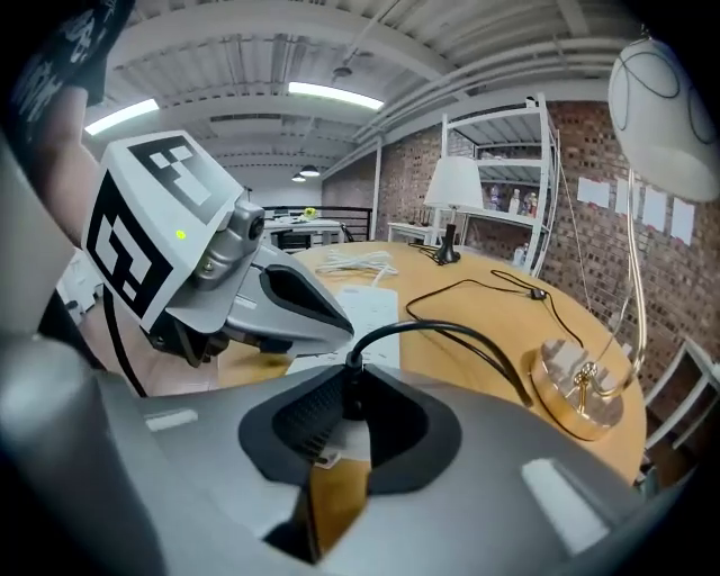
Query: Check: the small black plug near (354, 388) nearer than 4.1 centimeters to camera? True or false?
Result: false
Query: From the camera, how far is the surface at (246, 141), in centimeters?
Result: 273.2 centimeters
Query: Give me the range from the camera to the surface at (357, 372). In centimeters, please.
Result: 9.9 centimeters
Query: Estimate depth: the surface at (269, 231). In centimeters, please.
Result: 132.7 centimeters
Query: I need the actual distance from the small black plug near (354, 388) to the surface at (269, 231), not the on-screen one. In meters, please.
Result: 1.545 meters
